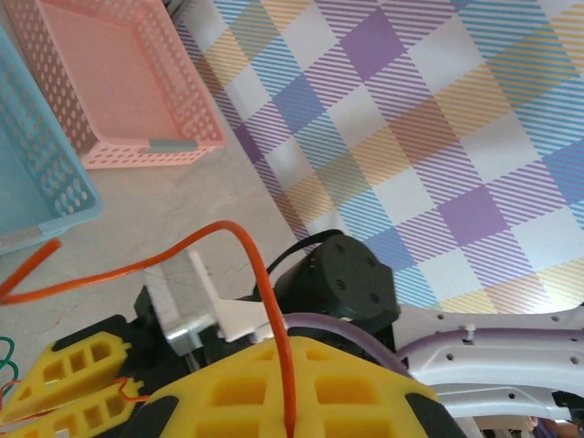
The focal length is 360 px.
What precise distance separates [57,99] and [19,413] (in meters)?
0.365

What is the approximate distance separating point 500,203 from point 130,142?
580 mm

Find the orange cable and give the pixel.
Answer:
[180, 247]

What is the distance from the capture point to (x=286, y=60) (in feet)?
2.306

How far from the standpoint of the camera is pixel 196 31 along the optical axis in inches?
30.48

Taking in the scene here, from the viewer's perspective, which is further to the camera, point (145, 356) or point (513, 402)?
point (513, 402)

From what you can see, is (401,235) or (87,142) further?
(401,235)

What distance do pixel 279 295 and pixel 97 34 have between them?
0.545m

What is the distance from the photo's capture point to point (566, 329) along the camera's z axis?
29.1 cm

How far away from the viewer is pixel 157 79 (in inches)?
23.71

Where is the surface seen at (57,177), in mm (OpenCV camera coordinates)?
(-238, -44, 368)

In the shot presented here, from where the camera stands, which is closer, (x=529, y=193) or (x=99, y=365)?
(x=99, y=365)

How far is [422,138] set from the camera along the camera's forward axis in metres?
0.632

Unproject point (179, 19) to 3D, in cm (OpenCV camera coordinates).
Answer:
(-23.8, -44.4, 78.5)

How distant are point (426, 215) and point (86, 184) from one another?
558 millimetres

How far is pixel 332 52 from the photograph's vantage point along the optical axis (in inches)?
25.96

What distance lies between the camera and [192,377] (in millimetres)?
69

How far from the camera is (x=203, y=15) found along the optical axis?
755 mm
